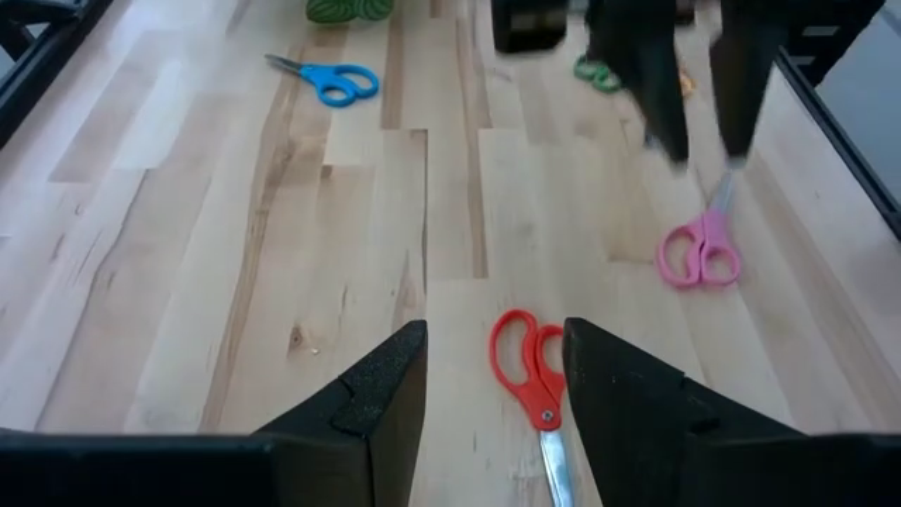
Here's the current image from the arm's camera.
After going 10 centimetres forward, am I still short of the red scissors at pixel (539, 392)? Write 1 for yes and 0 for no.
1

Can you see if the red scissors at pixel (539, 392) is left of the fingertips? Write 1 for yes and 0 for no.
0

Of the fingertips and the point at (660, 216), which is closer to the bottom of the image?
the fingertips

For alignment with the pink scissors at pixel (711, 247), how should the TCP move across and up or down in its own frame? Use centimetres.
right 18 centimetres, down 5 centimetres

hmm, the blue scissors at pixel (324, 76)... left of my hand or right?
left

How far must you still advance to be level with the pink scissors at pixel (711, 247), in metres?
approximately 0.22 metres

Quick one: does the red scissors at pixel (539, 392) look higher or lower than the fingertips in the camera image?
lower

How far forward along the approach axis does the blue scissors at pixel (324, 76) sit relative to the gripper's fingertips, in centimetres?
approximately 37 centimetres

